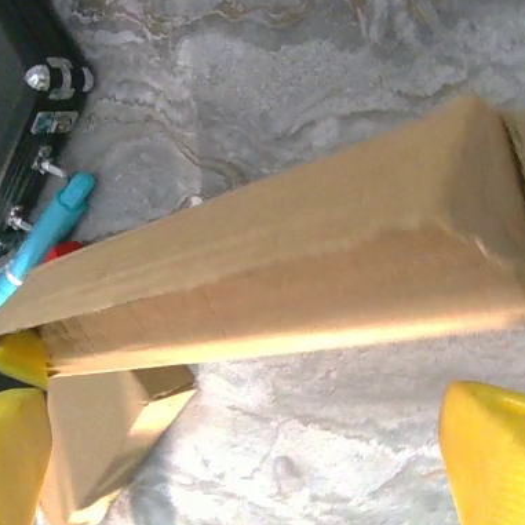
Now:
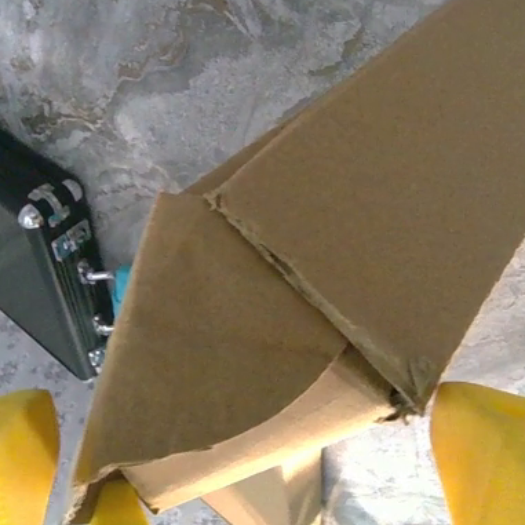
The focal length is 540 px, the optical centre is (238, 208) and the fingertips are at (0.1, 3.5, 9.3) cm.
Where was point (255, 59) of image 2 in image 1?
[358, 59]
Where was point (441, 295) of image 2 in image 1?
out of view
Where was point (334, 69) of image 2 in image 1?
[420, 99]
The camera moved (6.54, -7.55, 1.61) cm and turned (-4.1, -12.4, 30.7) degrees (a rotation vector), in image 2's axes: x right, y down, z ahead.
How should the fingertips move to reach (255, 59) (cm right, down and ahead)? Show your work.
In image 1: (358, 59)
Lens distortion: small
Without the rotation = (358, 59) rotated by (4.1, 12.4, -30.7) degrees = (373, -68)
Shift in y = -68 - 59 = -127 px
Pixels from centre = -68 - 208 = -276 px
Depth = (focal length * move down - pixels from centre * move ahead) / shift = (540 * (-7.55) - (-276) * 1.61) / (-127) = (-4077 - (-444.36)) / (-127) = -3632.64 / (-127) = 28.6 cm
Right of the camera = (x - centre x) * depth / focal length = (255 - 238) * 28.6 / 540 = 0.9 cm
Down from the camera = (y - centre y) * depth / focal length = (59 - 208) * 28.6 / 540 = -7.9 cm
From the fingertips = (right, down, depth) - fingertips = (0.9, -7.9, 28.6) - (0.1, 3.5, 9.3) = (0.8, -11.4, 19.3) cm
Between the fingers? no
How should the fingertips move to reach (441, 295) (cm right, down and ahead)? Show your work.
In image 1: out of view, so can't triangulate
Estimated depth ≈ 9.9 cm
Right of the camera = (x - centre x) * depth / focal length = (441 - 238) * 9.9 / 540 = 3.7 cm
Down from the camera = (y - centre y) * depth / focal length = (295 - 208) * 9.9 / 540 = 1.6 cm
From the fingertips = (right, down, depth) - fingertips = (3.7, 1.6, 9.9) - (0.1, 3.5, 9.3) = (3.6, -1.9, 0.6) cm
Between the fingers? maybe
